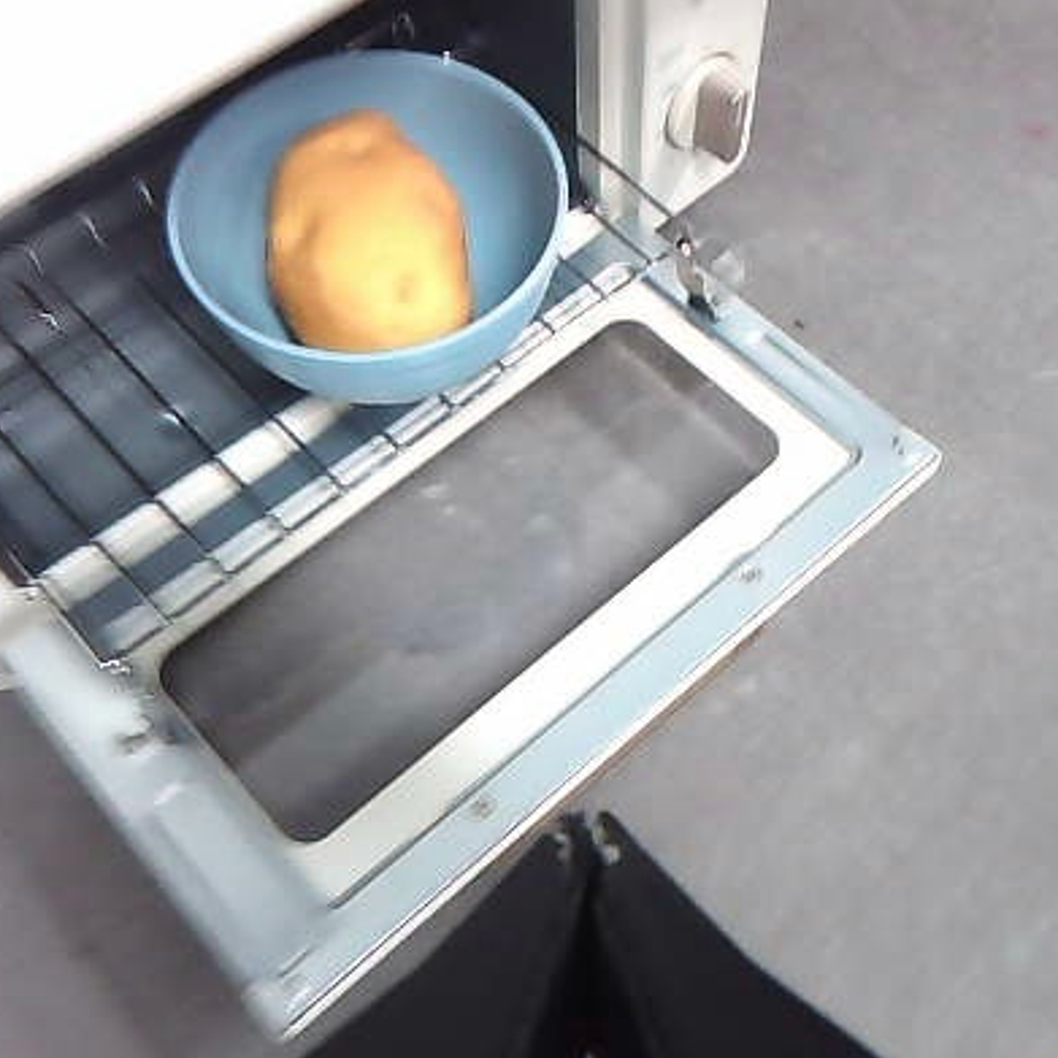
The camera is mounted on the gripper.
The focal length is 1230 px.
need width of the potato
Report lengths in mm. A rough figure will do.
64 mm
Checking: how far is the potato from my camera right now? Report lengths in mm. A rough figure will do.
394 mm
